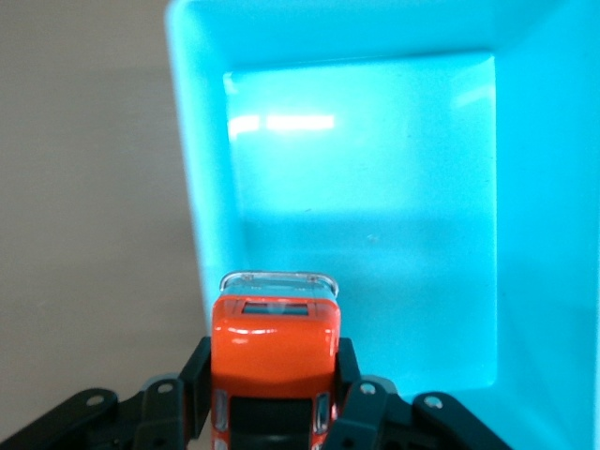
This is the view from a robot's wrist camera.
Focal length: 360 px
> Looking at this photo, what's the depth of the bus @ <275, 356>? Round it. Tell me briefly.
The camera is separated from the bus @ <275, 356> by 5 inches.
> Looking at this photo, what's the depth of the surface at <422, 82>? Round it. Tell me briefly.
The camera is separated from the surface at <422, 82> by 12 inches.
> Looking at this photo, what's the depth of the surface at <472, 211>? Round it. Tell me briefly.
The camera is separated from the surface at <472, 211> by 12 inches.
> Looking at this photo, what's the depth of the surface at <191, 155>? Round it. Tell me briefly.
The camera is separated from the surface at <191, 155> by 8 inches.
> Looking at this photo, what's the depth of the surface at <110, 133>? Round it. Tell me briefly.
The camera is separated from the surface at <110, 133> by 12 inches.
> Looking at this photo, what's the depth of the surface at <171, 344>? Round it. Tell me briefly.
The camera is separated from the surface at <171, 344> by 13 inches.
